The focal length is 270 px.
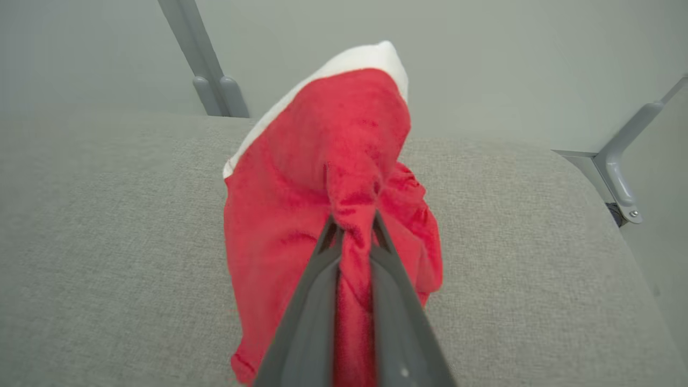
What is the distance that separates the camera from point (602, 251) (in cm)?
22.2

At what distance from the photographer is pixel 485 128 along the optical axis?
0.63 meters

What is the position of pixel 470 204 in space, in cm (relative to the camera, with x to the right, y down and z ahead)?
(11.6, 1.1, 24.5)

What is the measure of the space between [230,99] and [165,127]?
340 mm

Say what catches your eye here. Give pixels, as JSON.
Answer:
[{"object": "garment", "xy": [322, 160]}]

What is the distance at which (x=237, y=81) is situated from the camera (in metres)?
0.60

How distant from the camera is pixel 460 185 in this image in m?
0.26

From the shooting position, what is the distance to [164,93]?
638 millimetres

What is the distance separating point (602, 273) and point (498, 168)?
0.409 ft

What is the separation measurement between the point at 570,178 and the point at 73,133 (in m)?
0.58

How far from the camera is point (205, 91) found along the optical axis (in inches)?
24.48

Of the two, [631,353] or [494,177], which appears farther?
[494,177]

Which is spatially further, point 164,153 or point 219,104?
point 219,104

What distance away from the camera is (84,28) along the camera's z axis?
0.53 meters

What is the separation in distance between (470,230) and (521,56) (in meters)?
0.46

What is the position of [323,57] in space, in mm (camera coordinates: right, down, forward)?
(-41, -274, 534)

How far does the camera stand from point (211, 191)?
0.25 metres
